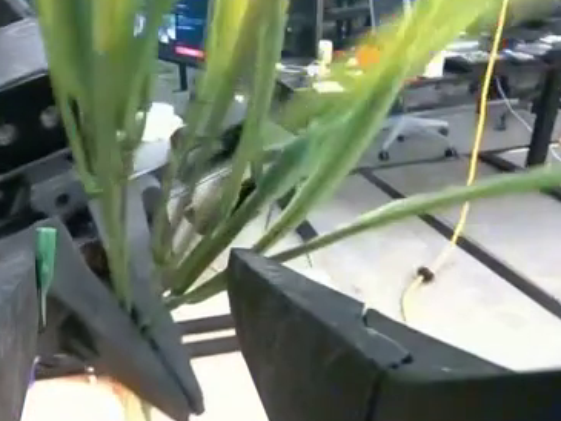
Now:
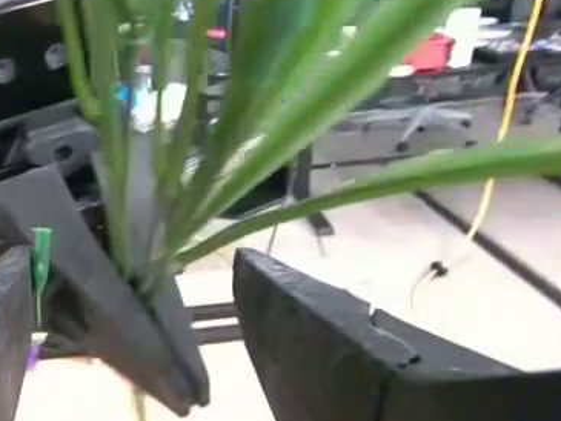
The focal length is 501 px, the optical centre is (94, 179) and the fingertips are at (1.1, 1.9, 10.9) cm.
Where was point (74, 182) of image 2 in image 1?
[73, 223]
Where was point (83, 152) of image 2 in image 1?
[80, 199]
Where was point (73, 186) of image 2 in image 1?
[72, 228]
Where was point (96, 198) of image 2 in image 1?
[93, 236]
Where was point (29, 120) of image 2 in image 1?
[30, 171]
